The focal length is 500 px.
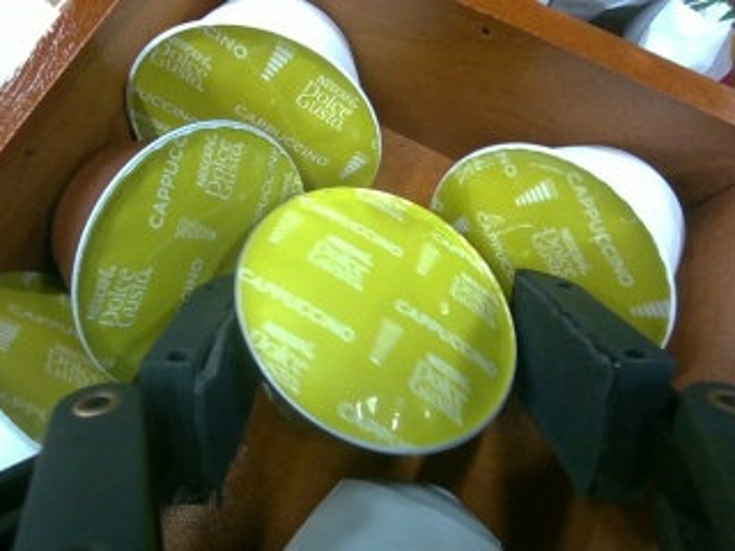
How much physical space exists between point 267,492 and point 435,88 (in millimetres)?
100

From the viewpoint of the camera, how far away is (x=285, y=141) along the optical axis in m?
0.10

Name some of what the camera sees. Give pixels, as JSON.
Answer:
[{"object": "green-lidded coffee capsule", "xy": [373, 317]}]

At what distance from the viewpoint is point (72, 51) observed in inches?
3.19

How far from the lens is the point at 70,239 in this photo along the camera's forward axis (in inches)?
3.25

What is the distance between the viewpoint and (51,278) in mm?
96

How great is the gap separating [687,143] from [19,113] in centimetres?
12.0

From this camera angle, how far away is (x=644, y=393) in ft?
0.22

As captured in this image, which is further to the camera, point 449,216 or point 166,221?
point 449,216

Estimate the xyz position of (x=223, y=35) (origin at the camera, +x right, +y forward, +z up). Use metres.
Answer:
(-0.025, 0.085, 0.042)

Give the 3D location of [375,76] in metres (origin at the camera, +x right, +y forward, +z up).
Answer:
(0.002, 0.121, 0.048)

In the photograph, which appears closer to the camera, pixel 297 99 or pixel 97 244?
pixel 97 244

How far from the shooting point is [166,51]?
8.8cm

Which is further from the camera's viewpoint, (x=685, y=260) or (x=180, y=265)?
(x=685, y=260)

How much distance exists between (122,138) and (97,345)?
0.05 meters

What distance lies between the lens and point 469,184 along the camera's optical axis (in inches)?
3.69

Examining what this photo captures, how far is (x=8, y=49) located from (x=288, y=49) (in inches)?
2.16

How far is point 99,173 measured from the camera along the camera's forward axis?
8.5cm
